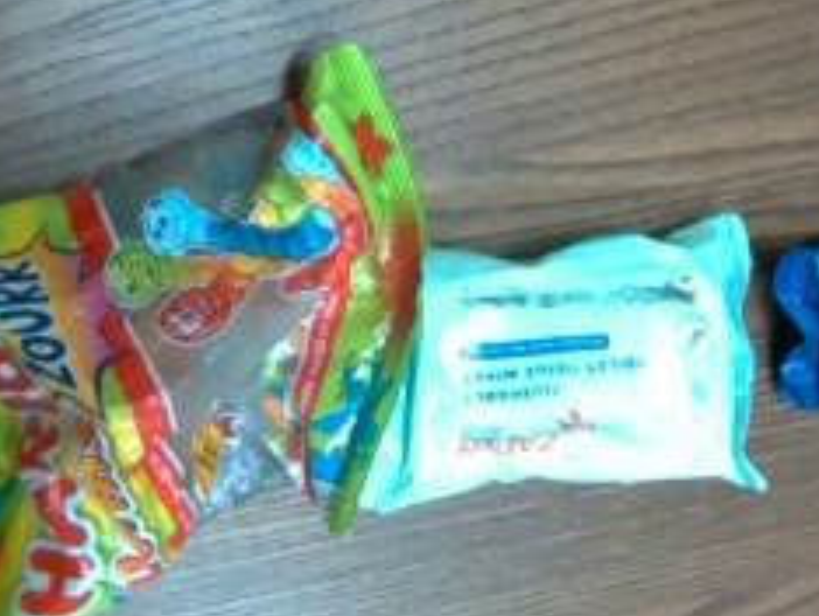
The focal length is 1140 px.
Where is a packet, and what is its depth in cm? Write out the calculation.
Pixel: (582, 372)
Edges: (551, 256), (564, 480)
Span in pixels = √((564 − 551)² + (480 − 256)²) = 224 px
Physical span ≈ 6.6 cm
Distance = focal length × physical span / span in pixels = 1140 × 6.6 / 224 = 33.6 cm
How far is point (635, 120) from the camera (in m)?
0.36
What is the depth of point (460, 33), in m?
0.35
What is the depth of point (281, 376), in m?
0.31
